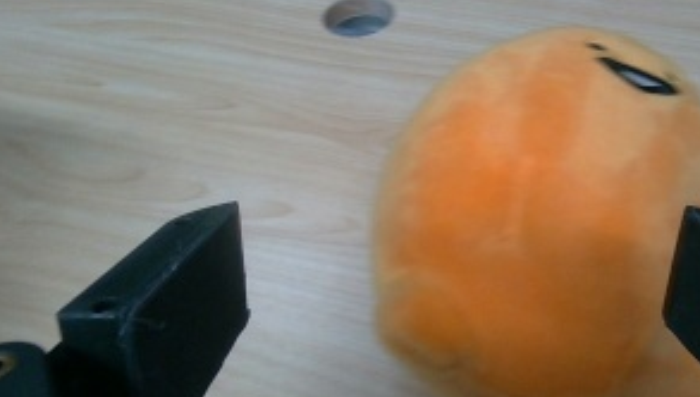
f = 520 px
[INFO] the plush at pixel (548,245) z-depth (meters): 0.12
[INFO] the surface at (32,288) distance to camera (meters): 0.26
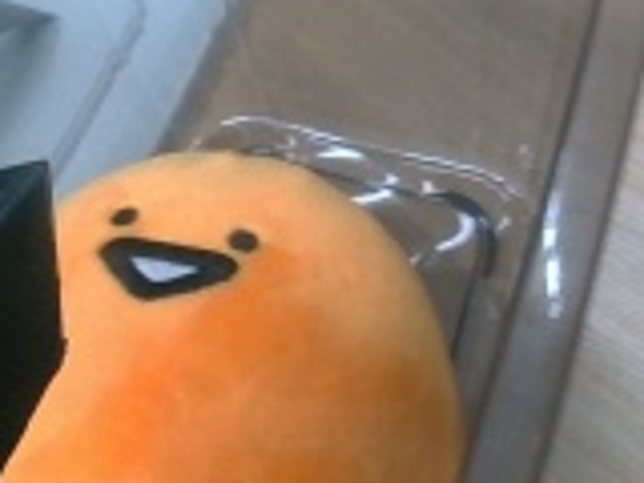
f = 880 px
[INFO] the toy at pixel (235,420) z-depth (meters): 0.16
[INFO] the surface at (6,356) distance to camera (meters): 0.08
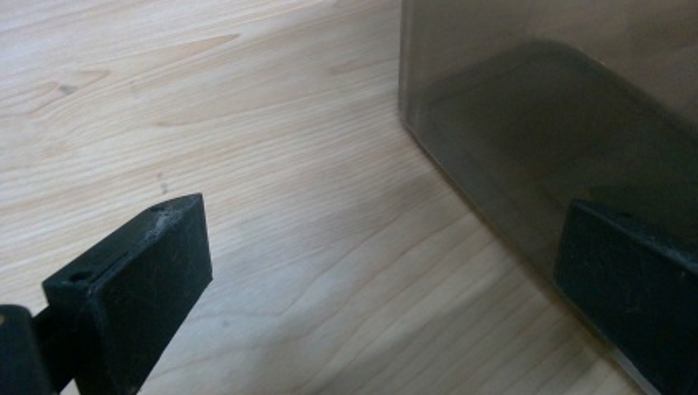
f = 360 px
[INFO] the smoky wall at pixel (577,106) z-depth (meters): 0.08
[INFO] the surface at (608,305) distance to camera (meters): 0.07
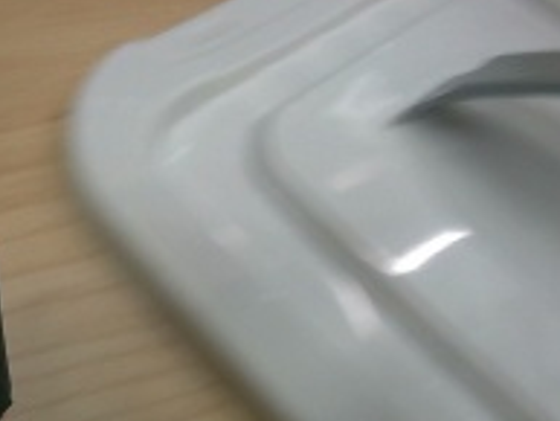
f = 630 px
[INFO] the surface at (219,74) z-depth (meters): 0.16
[INFO] the surface at (393,236) distance to camera (meters): 0.14
